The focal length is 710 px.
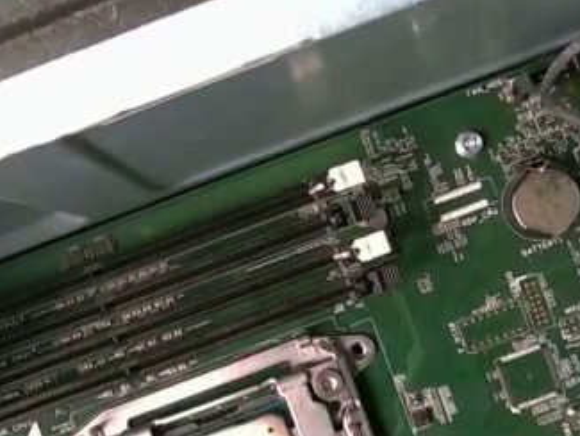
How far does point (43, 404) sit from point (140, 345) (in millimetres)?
35

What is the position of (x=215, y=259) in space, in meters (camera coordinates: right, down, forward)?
(-0.023, 0.013, 0.210)

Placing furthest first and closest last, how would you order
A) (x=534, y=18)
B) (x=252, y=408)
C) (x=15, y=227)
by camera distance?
(x=252, y=408)
(x=15, y=227)
(x=534, y=18)

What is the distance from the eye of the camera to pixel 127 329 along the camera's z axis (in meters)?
0.209

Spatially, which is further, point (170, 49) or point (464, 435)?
point (464, 435)

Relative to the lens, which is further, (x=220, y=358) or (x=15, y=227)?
(x=220, y=358)

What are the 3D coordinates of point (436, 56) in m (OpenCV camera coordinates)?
(0.032, -0.035, 0.159)

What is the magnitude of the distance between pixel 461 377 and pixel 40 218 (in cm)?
13.1

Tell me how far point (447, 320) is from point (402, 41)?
4.22 inches

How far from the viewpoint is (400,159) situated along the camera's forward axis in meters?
0.216

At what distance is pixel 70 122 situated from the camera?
6.5 cm

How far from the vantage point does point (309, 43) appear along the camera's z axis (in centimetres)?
6.9

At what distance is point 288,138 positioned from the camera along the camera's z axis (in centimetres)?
19.9

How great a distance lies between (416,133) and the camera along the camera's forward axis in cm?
21.6

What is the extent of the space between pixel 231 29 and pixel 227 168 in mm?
140

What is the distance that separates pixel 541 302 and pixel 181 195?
0.371 feet

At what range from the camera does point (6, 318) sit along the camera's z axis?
0.684 feet

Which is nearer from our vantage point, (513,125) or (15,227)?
(15,227)

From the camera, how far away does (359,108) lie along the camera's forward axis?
0.192m

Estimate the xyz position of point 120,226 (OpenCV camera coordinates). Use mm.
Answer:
(-51, 3, 211)

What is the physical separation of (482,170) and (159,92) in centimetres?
16.6

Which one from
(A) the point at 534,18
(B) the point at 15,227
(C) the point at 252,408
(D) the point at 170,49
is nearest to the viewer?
(D) the point at 170,49

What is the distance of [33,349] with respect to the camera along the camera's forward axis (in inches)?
8.20
